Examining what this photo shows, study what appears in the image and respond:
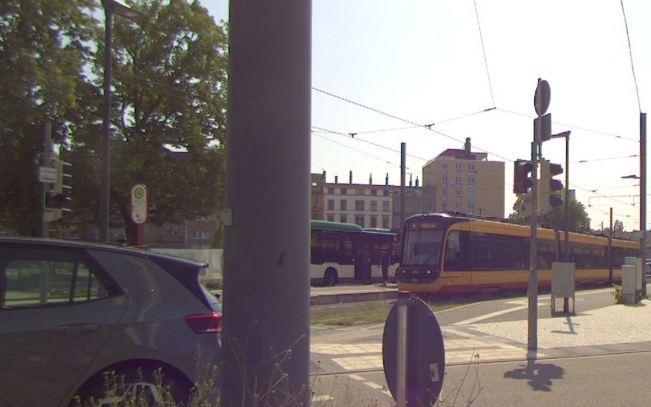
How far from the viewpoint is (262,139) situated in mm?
2526

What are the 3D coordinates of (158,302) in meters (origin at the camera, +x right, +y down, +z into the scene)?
(-1.11, 0.66, 4.54)

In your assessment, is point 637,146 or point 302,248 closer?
point 302,248

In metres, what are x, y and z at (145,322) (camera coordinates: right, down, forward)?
(-1.16, 0.77, 4.45)

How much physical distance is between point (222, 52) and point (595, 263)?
41634mm

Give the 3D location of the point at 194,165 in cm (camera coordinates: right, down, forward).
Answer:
(-919, -254, 4874)

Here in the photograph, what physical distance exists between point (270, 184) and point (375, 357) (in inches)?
289

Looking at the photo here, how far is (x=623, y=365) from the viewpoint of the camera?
8281mm

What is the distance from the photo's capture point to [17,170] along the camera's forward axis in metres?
44.6

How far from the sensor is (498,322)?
13.1 m

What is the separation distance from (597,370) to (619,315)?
671 cm

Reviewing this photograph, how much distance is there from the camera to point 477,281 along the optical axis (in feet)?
85.5

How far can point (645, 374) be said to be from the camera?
734cm

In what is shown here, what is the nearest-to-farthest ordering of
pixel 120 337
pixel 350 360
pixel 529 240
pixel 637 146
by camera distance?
pixel 120 337
pixel 350 360
pixel 529 240
pixel 637 146

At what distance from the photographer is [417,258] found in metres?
25.1

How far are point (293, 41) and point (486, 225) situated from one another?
2555 cm

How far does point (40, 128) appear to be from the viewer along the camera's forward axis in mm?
42010

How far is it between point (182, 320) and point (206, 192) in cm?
4353

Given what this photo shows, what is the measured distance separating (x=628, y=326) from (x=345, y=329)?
589 cm

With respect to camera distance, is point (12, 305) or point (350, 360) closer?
point (12, 305)

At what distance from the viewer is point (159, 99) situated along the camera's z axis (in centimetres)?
5242

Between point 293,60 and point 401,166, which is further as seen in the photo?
point 401,166

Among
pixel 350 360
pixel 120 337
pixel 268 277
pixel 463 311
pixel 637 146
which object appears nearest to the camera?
pixel 268 277
